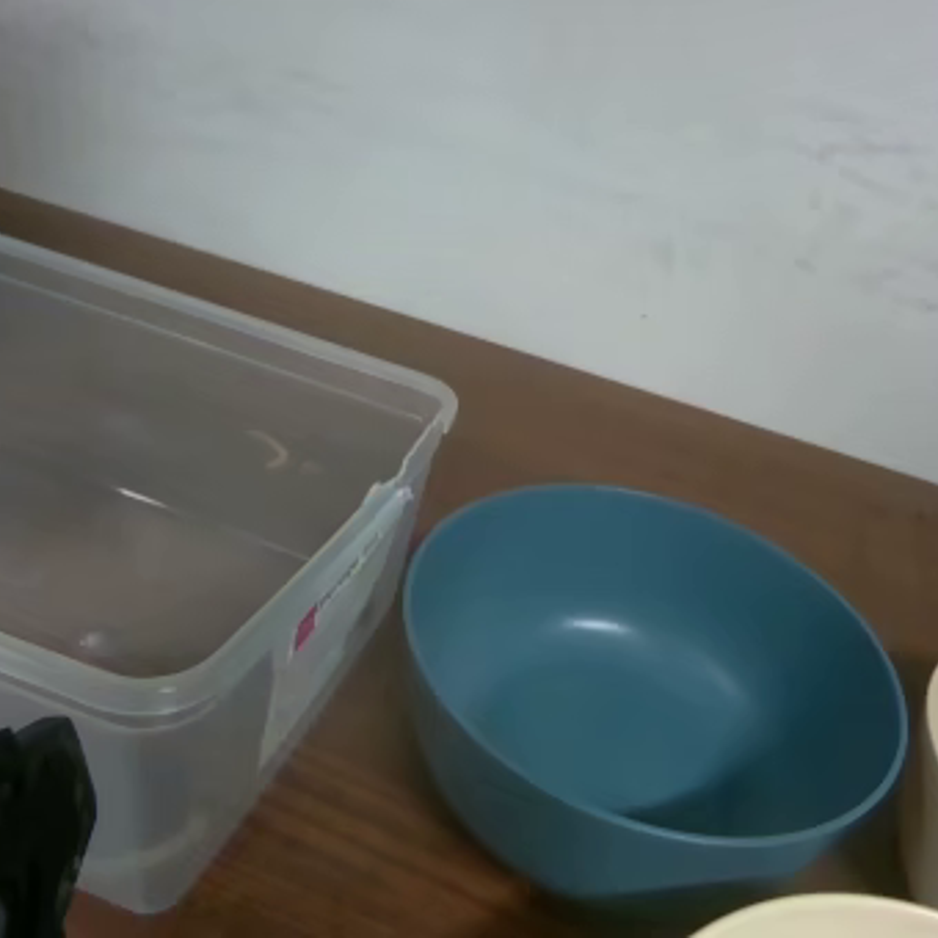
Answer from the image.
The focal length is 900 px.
**sideways offset the blue bowl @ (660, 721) vs gripper
Tell me briefly.**
About 5.3 centimeters to the right, I think.

**How far laterally do the gripper fingers have to travel to be aligned with the container @ (73, 525)? Tell me briefly.**
19.2 centimeters to the left, approximately.

**10 centimeters forward along the gripper axis — would that still leave it short of the container @ (73, 525)?**
Yep

